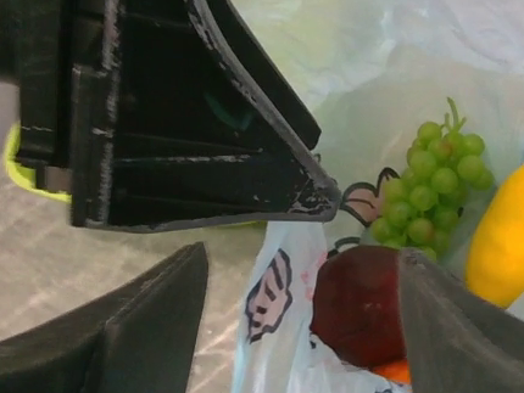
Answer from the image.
forward fingertip travel left to the red fruit located at (360, 304)	68 millimeters
the red fruit located at (360, 304) offset from gripper (L/R)	right by 29 millimeters
